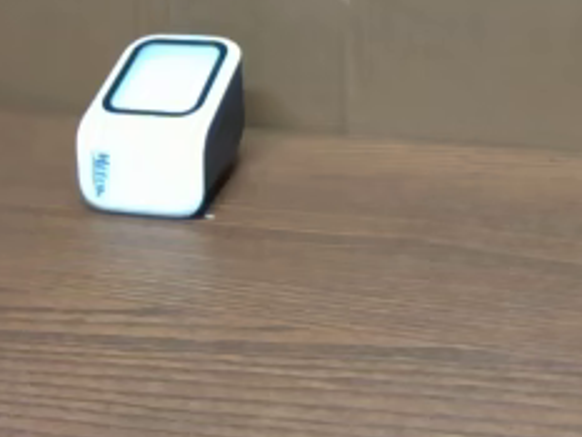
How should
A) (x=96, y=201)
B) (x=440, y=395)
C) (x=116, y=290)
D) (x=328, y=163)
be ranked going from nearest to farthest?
(x=440, y=395) → (x=116, y=290) → (x=96, y=201) → (x=328, y=163)

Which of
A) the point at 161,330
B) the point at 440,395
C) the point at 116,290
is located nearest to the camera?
the point at 440,395

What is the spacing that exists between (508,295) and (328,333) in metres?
0.104

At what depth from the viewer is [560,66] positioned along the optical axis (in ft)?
1.895

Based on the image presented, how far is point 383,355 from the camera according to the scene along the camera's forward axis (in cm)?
40.6

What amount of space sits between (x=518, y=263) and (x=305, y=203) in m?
0.153

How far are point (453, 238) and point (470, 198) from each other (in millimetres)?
54

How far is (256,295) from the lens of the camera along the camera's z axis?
0.460 meters

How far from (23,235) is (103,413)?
0.190 meters

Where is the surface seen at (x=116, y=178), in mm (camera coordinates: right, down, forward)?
(-114, -27, 539)

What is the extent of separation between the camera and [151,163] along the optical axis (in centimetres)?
52.7

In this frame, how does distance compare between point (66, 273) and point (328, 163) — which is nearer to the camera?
point (66, 273)

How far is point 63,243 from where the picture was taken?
0.524 metres

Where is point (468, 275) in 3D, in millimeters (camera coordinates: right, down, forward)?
(103, 33, 465)

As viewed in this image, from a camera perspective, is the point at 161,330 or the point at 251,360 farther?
the point at 161,330

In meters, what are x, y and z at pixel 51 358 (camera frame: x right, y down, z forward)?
(-0.120, 0.070, 0.421)

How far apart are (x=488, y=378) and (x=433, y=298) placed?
71 mm

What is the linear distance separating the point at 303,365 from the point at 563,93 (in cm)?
31.4

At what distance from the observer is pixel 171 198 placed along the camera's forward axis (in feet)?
1.757

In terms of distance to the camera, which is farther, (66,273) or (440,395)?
(66,273)

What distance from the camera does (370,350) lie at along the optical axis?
41.0 cm

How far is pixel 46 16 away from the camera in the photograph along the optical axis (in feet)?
2.290

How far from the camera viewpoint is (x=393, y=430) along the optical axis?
0.360 meters
